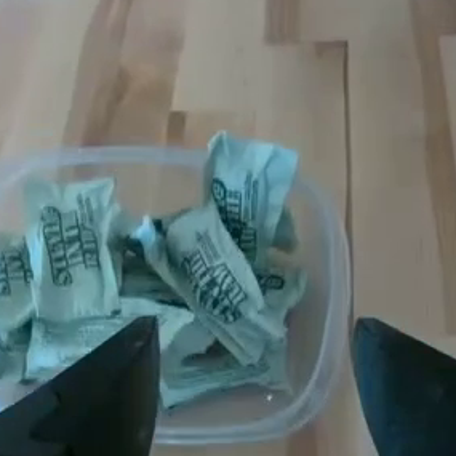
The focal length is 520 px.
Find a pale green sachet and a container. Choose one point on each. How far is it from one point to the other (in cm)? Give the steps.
Pale green sachet: pixel (72, 210), depth ≈ 18.0 cm
Container: pixel (250, 413), depth ≈ 18.6 cm
Gap across the image ≈ 9.6 cm
Depth gap = 18.6 - 18.0 = 0.6 cm
Straight-line distance = sqrt(gap across the image^2 + depth gap^2) = sqrt(9.6^2 + 0.6^2) = 9.6 cm
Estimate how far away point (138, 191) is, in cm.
24.1
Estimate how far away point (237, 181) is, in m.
0.175
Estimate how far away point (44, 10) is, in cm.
31.5
